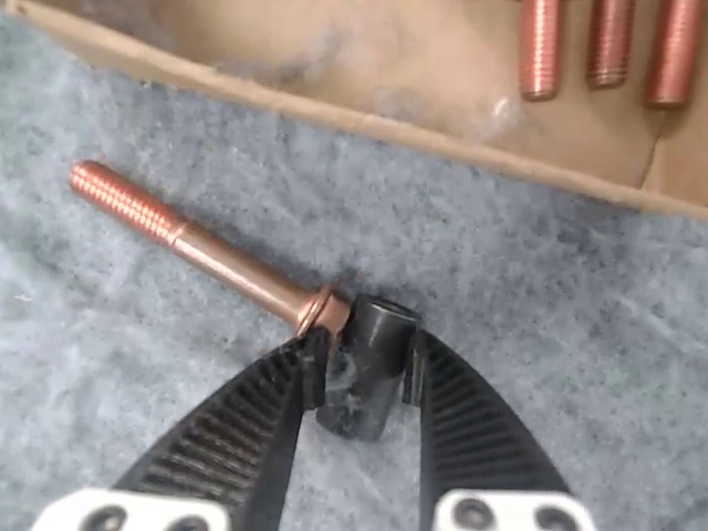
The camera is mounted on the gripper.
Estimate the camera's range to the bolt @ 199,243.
The depth is 120 millimeters.
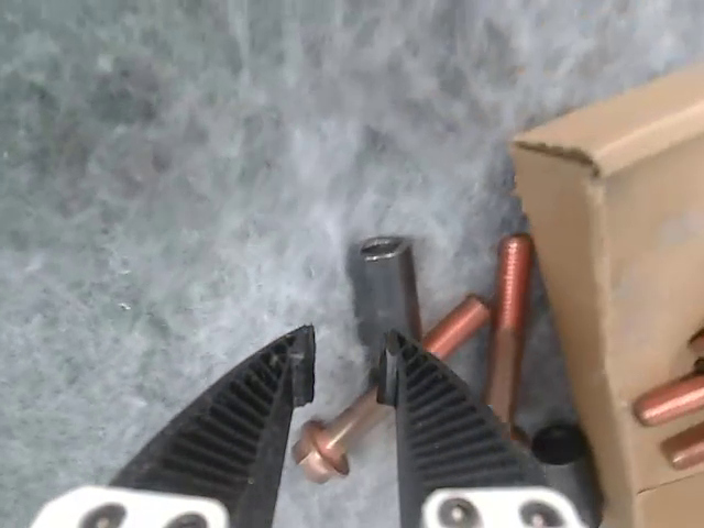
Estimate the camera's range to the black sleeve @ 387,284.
The depth is 137 millimeters.
